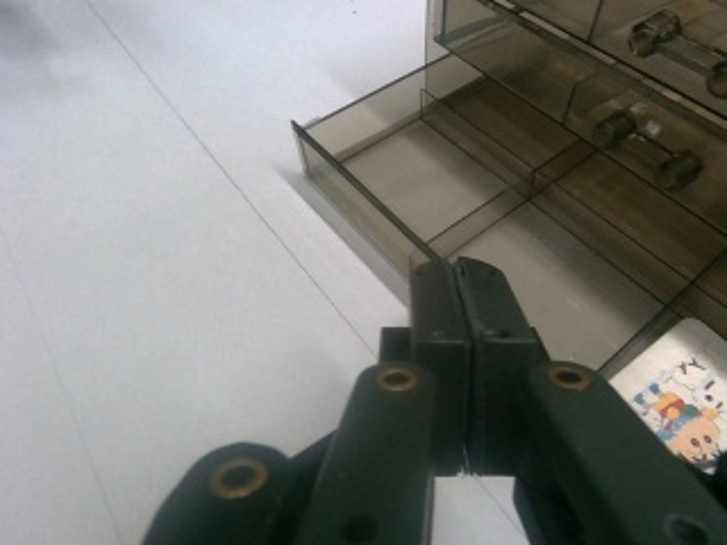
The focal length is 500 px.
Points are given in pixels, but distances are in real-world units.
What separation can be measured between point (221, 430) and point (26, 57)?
271 mm

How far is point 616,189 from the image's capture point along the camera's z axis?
0.209 m

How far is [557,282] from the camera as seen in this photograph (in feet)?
0.613

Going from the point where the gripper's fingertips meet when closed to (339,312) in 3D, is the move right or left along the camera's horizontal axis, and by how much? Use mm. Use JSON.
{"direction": "left", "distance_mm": 28}

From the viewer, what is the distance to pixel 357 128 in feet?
0.813

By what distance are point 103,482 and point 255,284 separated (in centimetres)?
8.1

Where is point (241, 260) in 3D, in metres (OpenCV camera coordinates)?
(-0.049, -0.005, 0.206)

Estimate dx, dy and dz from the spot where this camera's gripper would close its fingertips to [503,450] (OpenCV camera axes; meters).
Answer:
(0.002, 0.021, -0.038)

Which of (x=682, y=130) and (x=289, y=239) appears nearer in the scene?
(x=682, y=130)

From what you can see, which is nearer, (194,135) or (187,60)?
(194,135)

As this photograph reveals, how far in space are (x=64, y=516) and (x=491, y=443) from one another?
0.144 m

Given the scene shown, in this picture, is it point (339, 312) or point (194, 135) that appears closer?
point (339, 312)

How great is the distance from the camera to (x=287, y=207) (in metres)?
0.221

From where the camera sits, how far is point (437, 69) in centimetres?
23.1

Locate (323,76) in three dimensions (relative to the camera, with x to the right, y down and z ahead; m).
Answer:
(-0.022, -0.110, 0.278)

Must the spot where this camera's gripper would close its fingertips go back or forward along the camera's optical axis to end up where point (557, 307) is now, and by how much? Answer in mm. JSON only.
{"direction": "forward", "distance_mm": 69}

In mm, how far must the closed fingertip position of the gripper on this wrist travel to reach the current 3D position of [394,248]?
92

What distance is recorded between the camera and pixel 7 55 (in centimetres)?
30.7

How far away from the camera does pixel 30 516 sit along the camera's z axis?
156 millimetres

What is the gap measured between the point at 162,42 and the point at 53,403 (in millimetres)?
226

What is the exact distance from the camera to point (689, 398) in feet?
0.480

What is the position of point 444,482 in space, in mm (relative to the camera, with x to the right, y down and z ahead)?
(25, 65, 150)

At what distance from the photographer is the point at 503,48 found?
0.625 feet

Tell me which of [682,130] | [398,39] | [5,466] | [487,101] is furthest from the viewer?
[398,39]

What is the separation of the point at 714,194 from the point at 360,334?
12.6cm

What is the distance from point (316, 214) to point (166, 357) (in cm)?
8.2

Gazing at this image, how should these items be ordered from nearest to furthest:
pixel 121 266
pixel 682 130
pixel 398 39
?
pixel 682 130 < pixel 121 266 < pixel 398 39
